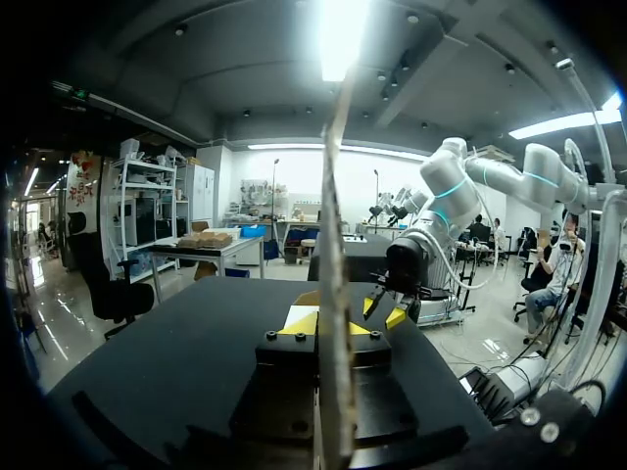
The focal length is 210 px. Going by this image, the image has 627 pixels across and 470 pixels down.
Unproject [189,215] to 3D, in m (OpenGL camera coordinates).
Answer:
(-2.454, 0.484, -3.219)

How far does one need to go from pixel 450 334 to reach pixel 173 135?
523.5 centimetres

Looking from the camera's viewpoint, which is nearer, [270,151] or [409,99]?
[409,99]

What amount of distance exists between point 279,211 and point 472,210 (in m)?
4.595

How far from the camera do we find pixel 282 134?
4141mm

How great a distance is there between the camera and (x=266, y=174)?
15.377ft

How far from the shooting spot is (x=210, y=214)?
3.950 meters

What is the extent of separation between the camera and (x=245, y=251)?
3560 mm

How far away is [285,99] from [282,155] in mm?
1475

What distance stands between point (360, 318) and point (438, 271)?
1.673 metres

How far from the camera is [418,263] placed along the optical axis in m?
0.361

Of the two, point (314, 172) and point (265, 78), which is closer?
point (265, 78)

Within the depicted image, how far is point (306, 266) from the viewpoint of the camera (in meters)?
3.653

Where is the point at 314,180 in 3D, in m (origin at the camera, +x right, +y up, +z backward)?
(-0.178, 1.454, -4.730)

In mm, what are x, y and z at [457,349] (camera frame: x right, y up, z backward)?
(1111, -885, -1266)

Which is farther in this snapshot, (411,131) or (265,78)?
(411,131)

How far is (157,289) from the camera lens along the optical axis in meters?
1.324

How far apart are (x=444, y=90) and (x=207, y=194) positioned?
5.004 metres

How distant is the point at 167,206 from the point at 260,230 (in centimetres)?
228.5

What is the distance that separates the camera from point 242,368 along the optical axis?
0.290 meters

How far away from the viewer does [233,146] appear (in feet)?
14.249

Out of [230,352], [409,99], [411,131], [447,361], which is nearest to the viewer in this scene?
[230,352]

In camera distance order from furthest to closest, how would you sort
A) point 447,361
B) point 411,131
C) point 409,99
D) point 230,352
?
point 411,131, point 409,99, point 447,361, point 230,352
